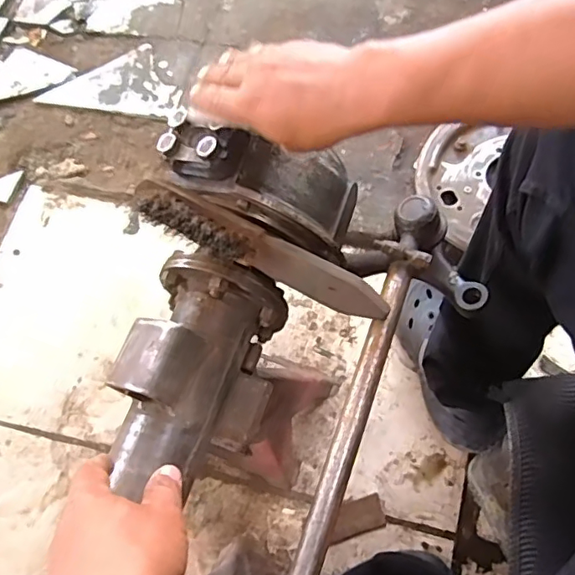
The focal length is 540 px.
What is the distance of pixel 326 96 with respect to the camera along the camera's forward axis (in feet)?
1.246

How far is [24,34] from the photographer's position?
1106mm

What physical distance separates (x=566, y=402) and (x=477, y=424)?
16.4 cm

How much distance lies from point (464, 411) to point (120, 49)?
89.3 centimetres

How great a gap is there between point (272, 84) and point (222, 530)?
562 millimetres

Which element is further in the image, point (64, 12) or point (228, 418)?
point (64, 12)

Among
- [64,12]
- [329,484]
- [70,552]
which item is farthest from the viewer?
[64,12]

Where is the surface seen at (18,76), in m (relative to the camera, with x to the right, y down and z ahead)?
(-0.482, -0.371, 1.054)

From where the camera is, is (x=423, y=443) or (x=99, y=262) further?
(x=99, y=262)

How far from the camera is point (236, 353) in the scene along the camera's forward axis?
19.14 inches

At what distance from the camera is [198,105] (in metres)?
0.473

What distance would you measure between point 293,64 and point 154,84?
0.708 metres

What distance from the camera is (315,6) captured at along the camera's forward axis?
1.087 meters

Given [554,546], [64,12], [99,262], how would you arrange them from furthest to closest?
[64,12]
[99,262]
[554,546]

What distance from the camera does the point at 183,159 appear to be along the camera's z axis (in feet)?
1.558

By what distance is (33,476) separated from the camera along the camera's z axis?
0.743 meters

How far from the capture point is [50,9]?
112.5cm

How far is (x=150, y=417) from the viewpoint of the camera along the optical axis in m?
0.440

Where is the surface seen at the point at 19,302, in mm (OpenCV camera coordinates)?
(-415, 30, 864)

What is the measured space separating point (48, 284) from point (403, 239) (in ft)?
2.033

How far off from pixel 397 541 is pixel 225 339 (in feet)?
1.295

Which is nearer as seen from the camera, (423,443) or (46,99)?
(423,443)

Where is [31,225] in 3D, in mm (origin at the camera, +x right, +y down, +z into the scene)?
(-419, -94, 928)
